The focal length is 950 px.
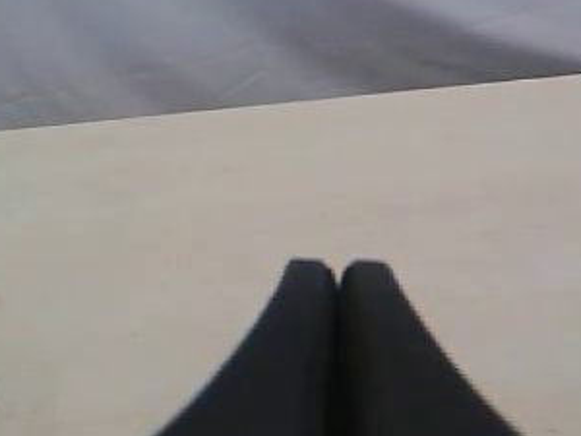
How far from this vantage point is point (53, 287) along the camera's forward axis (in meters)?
0.566

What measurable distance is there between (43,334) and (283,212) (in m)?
0.160

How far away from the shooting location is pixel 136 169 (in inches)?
26.83

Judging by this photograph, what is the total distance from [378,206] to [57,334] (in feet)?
0.662

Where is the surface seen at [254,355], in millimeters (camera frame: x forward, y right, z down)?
(93, -3, 13)

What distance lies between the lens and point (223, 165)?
2.192 ft

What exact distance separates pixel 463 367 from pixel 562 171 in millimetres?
192

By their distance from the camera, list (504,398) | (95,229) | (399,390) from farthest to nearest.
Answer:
(95,229), (504,398), (399,390)

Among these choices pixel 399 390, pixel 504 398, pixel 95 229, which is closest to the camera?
pixel 399 390

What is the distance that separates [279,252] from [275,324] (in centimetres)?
46.3

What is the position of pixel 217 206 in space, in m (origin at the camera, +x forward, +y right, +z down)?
(0.620, -0.047, -0.008)

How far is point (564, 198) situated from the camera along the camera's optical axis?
1.868 ft

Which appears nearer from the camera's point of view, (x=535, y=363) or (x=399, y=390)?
(x=399, y=390)

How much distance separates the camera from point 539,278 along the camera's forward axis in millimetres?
507

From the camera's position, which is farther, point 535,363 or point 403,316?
point 535,363

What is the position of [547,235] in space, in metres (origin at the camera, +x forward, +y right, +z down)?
(0.539, 0.144, 0.010)

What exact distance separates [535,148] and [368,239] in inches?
5.69

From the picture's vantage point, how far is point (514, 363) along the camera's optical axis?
0.454m

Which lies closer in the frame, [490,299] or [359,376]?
[359,376]

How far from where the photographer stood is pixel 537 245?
1.750 ft

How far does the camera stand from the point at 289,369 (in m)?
0.090

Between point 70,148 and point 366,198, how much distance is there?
0.829 ft

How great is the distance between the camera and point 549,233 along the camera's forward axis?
541 millimetres
